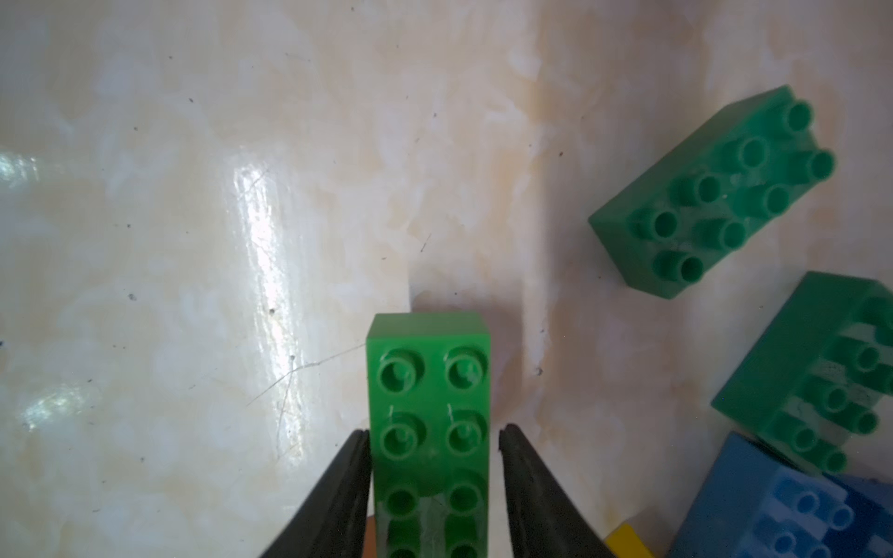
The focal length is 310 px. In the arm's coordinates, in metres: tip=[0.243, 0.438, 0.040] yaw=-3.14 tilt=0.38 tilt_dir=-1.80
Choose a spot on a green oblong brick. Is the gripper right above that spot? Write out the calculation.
Green oblong brick: at (428, 386)
Spot straight below the gripper: (438, 449)
Gap right in the image ≈ -0.005 m
Gap up in the image ≈ 0.025 m
Image right, in the arm's axes = (cos(yaw), sin(yaw)) = (cos(-3.14), sin(-3.14)) = (-1.000, -0.002)
Image up, in the arm's axes = (-sin(yaw), cos(yaw)) = (0.002, -1.000)
Move = gap right × image right + gap up × image up = -0.005 × (-1.000, -0.002) + 0.025 × (0.002, -1.000) = (0.005, -0.025) m
Target = tip + move = (0.243, 0.438) + (0.005, -0.025) = (0.248, 0.413) m
Distance to move = √(0.005² + (-0.025)²) = 0.025 m
Lined up (within 0.02 m)? 0.025 ≥ 0.02, so no
